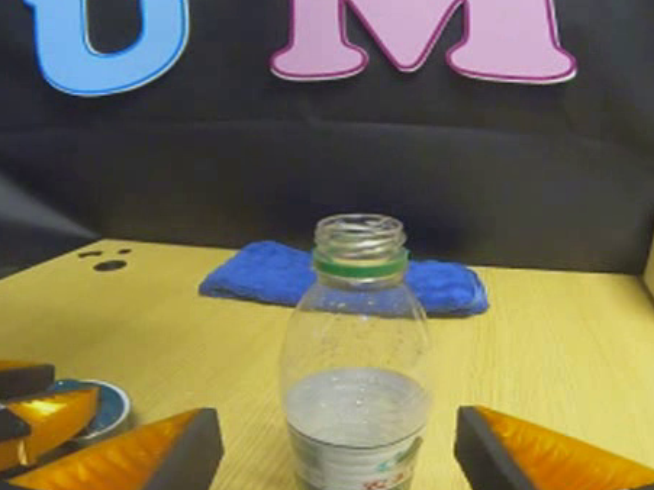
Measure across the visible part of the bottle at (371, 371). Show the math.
Physical size: about 5.6 cm
Opposite edges: (280, 371), (422, 371)
Apparent size = 422 - 280 = 142 px
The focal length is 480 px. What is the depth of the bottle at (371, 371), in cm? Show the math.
Distance from the camera = focal length * physical size / apparent size = 480 * 5.6 / 142 = 18.9 cm
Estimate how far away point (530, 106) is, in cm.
52.4
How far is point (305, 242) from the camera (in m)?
0.700
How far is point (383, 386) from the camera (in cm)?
17.4
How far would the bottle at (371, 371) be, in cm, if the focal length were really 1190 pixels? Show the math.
Distance from the camera = focal length * physical size / apparent size = 1190 * 5.6 / 142 = 46.9 cm
